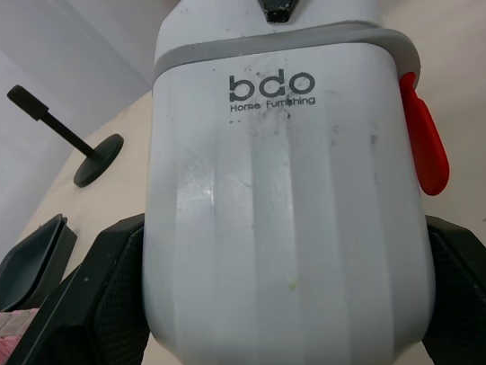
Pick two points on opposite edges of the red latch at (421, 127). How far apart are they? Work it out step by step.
Real span ≈ 3.2 cm
Edge pixels: (408, 73), (438, 193)
Span in the image = √((438 − 408)² + (193 − 73)²) = 124 px
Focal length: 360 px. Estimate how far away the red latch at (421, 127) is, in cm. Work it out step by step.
Depth = focal length × real span ÷ span in the image = 360 × 3.2 ÷ 124 = 9.3 cm
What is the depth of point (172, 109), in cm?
8.3
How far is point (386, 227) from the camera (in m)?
0.066
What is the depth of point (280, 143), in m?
0.072
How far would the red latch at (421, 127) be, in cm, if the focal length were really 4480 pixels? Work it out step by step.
Depth = focal length × real span ÷ span in the image = 4480 × 3.2 ÷ 124 = 115.6 cm
